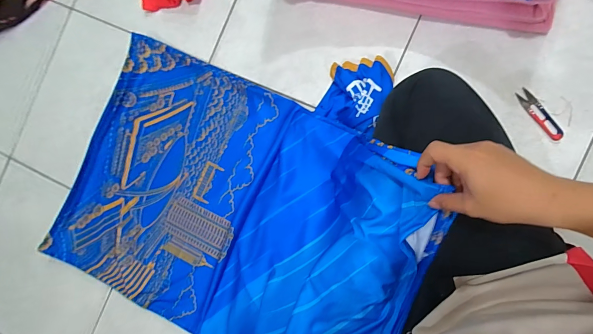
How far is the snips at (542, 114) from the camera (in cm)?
58.9
